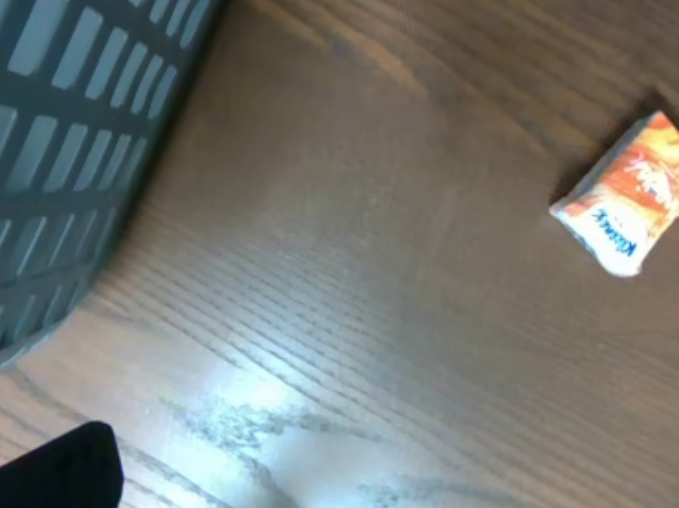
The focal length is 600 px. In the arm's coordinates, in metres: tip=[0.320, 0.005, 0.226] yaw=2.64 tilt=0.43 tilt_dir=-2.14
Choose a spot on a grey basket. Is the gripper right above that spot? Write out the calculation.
Grey basket: pixel (13, 24)
Spot straight below the gripper: (385, 293)
Offset right in the image ≈ -0.097 m
Offset up in the image ≈ 0.088 m
Image right, in the arm's axes = (cos(yaw), sin(yaw)) = (cos(2.64), sin(2.64)) = (-0.877, 0.481)
Image up, in the arm's axes = (-sin(yaw), cos(yaw)) = (-0.481, -0.877)
Move = offset right × image right + offset up × image up = -0.097 × (-0.877, 0.481) + 0.088 × (-0.481, -0.877) = (0.043, -0.124) m
Target = tip + move = (0.320, 0.005) + (0.043, -0.124) = (0.363, -0.119) m
Length of the move = √(0.043² + (-0.124)²) = 0.131 m
Lined up (within 0.02 m)? 0.131 ≥ 0.02, so no
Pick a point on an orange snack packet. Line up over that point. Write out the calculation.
Orange snack packet: pixel (652, 178)
Spot straight below the gripper: (385, 293)
Offset right in the image ≈ 0.133 m
Offset up in the image ≈ 0.064 m
Image right, in the arm's axes = (cos(yaw), sin(yaw)) = (cos(2.64), sin(2.64)) = (-0.877, 0.481)
Image up, in the arm's axes = (-sin(yaw), cos(yaw)) = (-0.481, -0.877)
Move = offset right × image right + offset up × image up = 0.133 × (-0.877, 0.481) + 0.064 × (-0.481, -0.877) = (-0.147, 0.008) m
Target = tip + move = (0.320, 0.005) + (-0.147, 0.008) = (0.173, 0.013) m
Length of the move = √((-0.147)² + 0.008²) = 0.147 m
Lined up already (within 0.02 m)? 0.147 ≥ 0.02, so no
